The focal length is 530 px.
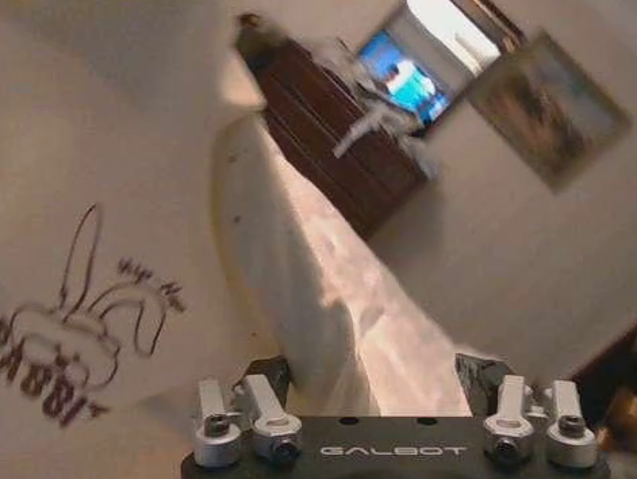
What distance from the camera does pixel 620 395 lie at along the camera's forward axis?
2.220 metres

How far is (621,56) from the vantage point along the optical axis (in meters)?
3.176

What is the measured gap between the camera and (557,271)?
133.59 inches

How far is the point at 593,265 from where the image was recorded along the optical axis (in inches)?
131.41

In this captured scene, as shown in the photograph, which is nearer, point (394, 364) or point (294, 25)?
point (394, 364)

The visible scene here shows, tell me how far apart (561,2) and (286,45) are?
1744mm

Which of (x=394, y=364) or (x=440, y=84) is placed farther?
(x=440, y=84)

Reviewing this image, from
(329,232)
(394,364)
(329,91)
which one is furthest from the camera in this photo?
(329,91)

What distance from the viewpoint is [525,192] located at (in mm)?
3392

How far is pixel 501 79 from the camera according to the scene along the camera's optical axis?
10.980 ft

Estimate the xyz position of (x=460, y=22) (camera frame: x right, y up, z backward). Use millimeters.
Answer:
(905, 1385, -3340)

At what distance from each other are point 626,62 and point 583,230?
1069 millimetres

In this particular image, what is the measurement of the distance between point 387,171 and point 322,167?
15.23 inches

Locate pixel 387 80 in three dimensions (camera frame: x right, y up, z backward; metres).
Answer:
(0.455, 1.047, -3.485)

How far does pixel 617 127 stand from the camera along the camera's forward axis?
322.1cm

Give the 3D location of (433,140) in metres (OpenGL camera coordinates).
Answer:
(0.764, 0.661, -3.495)

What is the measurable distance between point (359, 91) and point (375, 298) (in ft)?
6.949

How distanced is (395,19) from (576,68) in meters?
1.189

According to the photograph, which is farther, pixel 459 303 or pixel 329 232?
pixel 459 303

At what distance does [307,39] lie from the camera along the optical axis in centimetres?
325.1

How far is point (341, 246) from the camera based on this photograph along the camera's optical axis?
143.2 centimetres

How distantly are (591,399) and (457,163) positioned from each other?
1731mm

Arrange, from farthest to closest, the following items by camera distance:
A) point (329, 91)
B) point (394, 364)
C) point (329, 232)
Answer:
point (329, 91), point (329, 232), point (394, 364)
